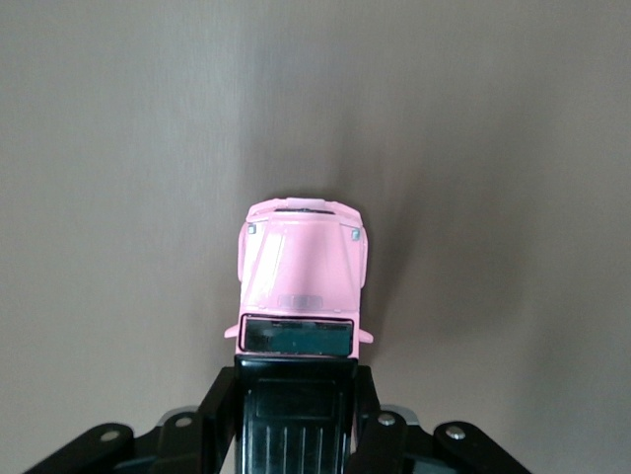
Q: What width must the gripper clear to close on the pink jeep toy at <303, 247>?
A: Just about 4.8 cm.
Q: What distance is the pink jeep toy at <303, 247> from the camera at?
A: It's 14.0 cm away.
